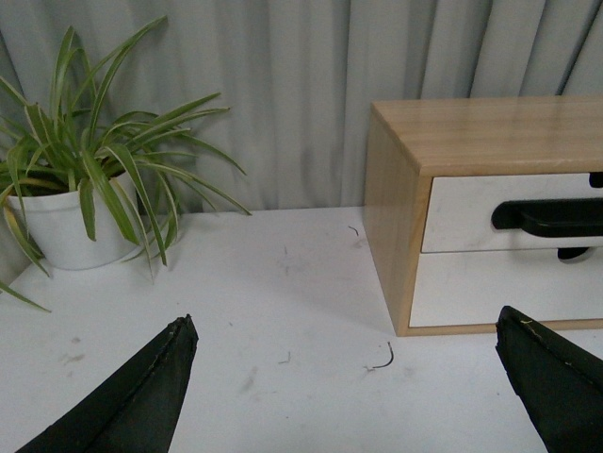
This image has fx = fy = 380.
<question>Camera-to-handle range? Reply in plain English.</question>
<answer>The camera is 32 centimeters from the handle.</answer>
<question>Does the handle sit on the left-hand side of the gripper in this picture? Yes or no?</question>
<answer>no</answer>
